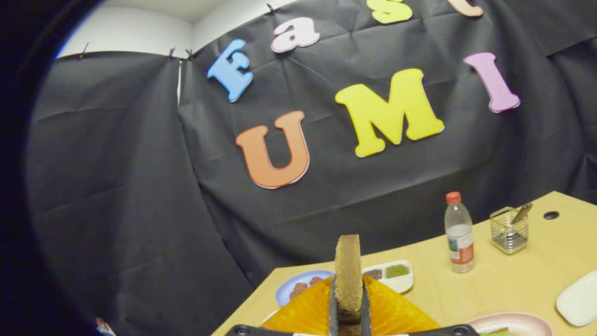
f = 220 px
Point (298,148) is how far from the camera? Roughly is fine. around 89 cm
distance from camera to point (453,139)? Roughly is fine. around 69 cm
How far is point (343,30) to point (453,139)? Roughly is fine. around 72 cm
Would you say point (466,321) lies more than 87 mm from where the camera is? yes
